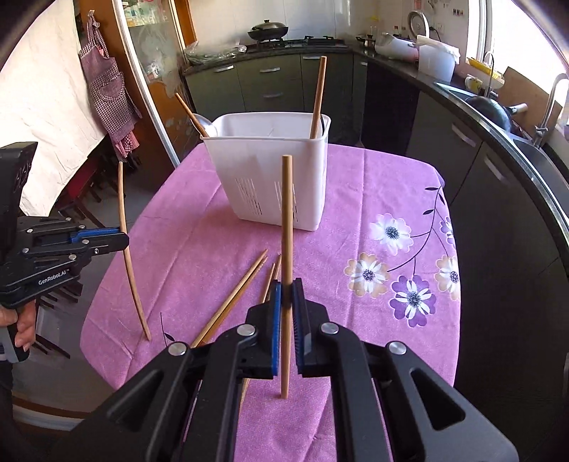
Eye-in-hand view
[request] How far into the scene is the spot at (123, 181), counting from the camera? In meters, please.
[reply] 1.774
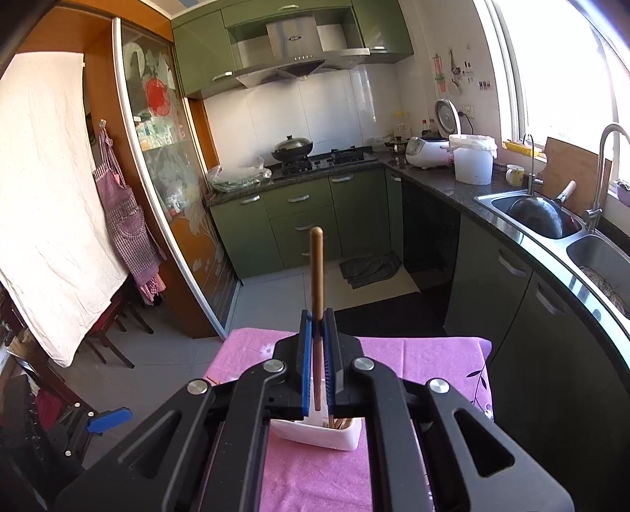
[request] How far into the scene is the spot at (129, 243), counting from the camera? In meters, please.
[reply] 0.996
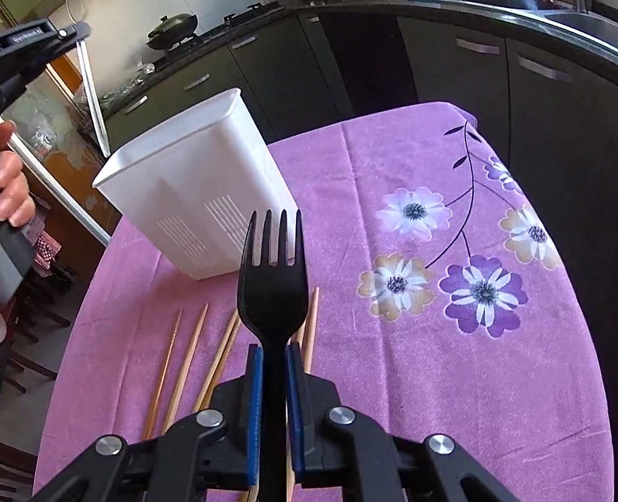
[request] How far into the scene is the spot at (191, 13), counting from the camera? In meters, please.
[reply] 1.540
